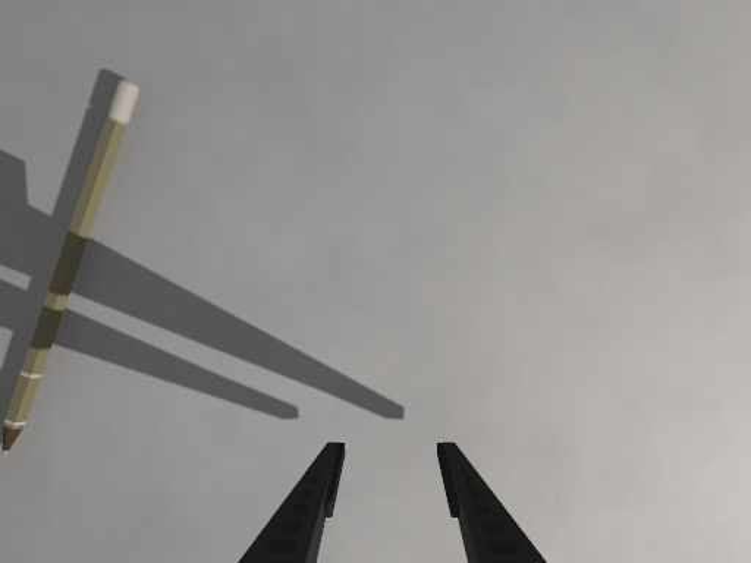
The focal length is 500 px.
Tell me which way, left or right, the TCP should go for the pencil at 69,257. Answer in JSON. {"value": "left"}
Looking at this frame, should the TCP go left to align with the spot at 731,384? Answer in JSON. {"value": false}
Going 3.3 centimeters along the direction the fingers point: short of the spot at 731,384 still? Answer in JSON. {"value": false}
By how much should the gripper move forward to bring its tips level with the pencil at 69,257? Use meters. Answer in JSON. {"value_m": 0.006}
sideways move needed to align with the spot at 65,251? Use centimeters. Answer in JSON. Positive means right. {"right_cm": -11.2}
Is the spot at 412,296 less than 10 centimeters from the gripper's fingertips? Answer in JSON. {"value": true}
